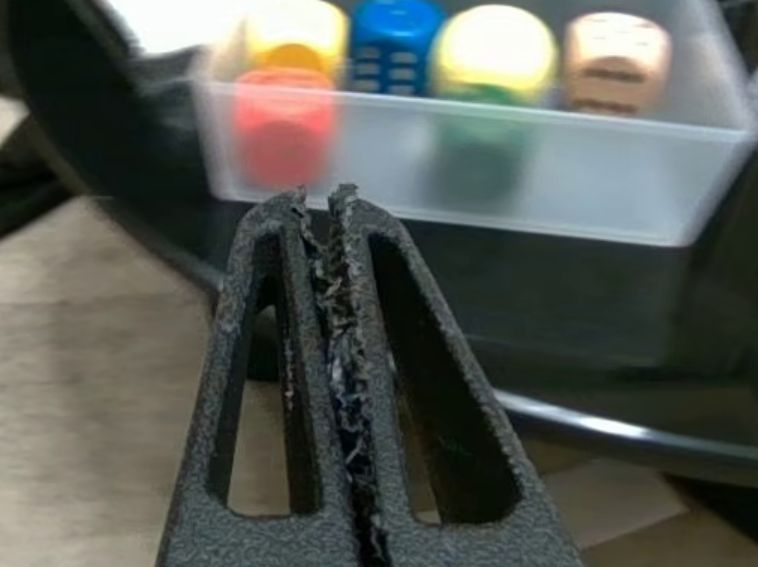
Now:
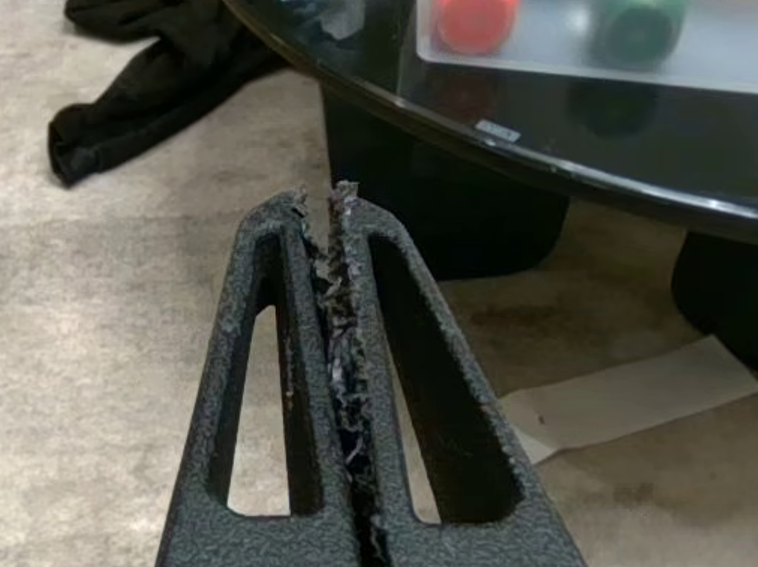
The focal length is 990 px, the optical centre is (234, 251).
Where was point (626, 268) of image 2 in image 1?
hidden
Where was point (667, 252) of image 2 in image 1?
hidden
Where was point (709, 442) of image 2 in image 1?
out of view
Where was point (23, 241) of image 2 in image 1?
out of view
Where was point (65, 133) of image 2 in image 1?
out of view
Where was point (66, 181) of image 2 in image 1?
out of view
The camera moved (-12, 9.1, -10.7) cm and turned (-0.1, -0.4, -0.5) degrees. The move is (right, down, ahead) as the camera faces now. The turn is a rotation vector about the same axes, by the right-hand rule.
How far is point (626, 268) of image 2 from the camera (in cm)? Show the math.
In image 1: hidden, so can't triangulate
Depth by eye ≈ 108.1 cm
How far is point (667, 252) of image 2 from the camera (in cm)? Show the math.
In image 1: hidden, so can't triangulate
Depth by eye ≈ 109.8 cm
